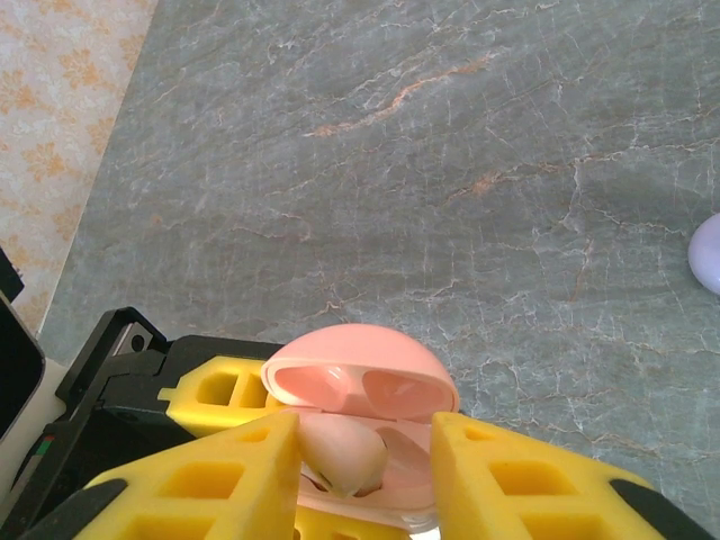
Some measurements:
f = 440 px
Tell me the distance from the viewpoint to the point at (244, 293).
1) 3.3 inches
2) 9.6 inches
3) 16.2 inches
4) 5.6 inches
3) 16.2 inches
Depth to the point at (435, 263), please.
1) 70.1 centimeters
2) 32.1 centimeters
2) 32.1 centimeters
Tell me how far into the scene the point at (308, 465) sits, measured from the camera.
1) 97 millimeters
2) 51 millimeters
1) 97 millimeters
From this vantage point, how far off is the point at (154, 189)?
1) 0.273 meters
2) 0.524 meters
2) 0.524 meters
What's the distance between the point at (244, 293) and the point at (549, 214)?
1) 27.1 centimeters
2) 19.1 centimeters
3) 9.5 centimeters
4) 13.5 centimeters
1) 27.1 centimeters
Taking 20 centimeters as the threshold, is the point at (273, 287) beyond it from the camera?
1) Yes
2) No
1) Yes
